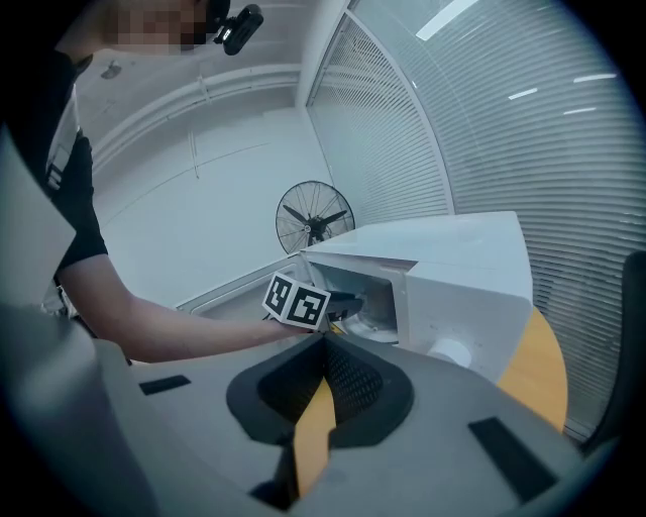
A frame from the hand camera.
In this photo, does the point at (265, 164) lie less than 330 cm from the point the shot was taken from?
yes
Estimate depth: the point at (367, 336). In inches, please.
around 12.4 in
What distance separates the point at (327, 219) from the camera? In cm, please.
around 124.0 cm
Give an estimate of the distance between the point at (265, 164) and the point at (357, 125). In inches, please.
around 41.5 in
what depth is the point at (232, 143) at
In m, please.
around 1.312 m
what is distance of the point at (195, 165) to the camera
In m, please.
around 1.229 m
